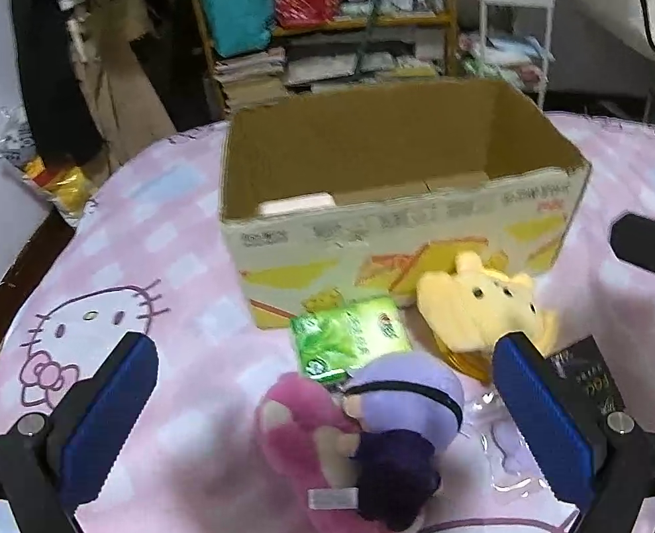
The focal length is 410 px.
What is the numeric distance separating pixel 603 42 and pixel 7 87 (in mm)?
1980

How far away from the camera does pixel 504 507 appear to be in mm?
199

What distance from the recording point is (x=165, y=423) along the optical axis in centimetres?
25.5

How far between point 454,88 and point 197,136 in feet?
1.266

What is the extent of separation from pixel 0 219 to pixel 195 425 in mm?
1084

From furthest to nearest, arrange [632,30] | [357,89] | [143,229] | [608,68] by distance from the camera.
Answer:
[608,68]
[632,30]
[143,229]
[357,89]

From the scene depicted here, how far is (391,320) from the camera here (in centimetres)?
27.0

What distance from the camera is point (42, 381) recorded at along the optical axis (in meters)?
0.289

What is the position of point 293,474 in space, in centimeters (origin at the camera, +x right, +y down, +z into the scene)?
(-1.8, 11.0, 19.4)

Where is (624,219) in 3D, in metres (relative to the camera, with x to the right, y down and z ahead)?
(0.112, -0.014, 0.124)

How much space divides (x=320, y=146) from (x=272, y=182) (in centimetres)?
5.7

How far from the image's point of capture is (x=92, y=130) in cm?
92.5

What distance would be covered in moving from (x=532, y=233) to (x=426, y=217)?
0.308 feet

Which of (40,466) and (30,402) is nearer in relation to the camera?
(40,466)

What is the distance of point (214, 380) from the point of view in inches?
10.85

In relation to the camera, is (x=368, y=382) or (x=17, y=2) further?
(x=17, y=2)

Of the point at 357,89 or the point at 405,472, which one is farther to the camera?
the point at 357,89

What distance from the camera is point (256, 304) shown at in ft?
0.905

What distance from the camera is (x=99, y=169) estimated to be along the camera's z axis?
1002 millimetres

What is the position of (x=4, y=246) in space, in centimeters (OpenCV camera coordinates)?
(-94.4, -2.5, 92.1)

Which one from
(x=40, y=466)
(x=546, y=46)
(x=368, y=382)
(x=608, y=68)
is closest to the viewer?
(x=40, y=466)

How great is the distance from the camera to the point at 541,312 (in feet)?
0.868

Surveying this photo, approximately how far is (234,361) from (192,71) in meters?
1.070
